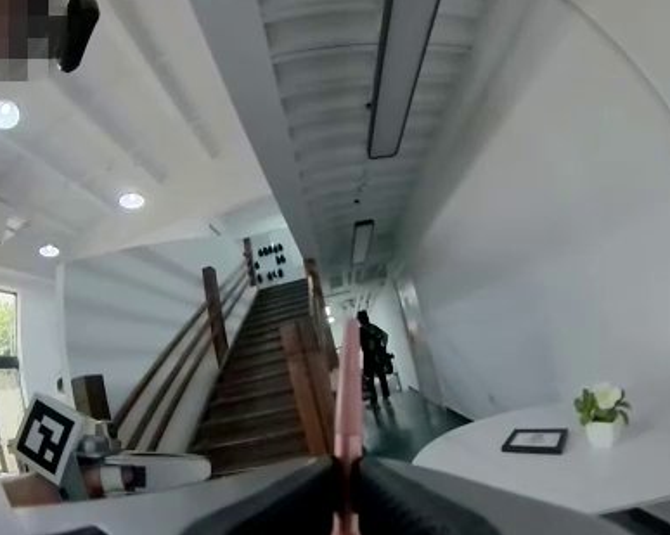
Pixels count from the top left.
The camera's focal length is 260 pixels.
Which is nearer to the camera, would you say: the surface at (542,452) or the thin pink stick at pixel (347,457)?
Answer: The thin pink stick at pixel (347,457) is closer to the camera.
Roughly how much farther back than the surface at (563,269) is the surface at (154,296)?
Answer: Just about 1.254 metres.
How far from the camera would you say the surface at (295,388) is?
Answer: It's about 1.057 metres away.
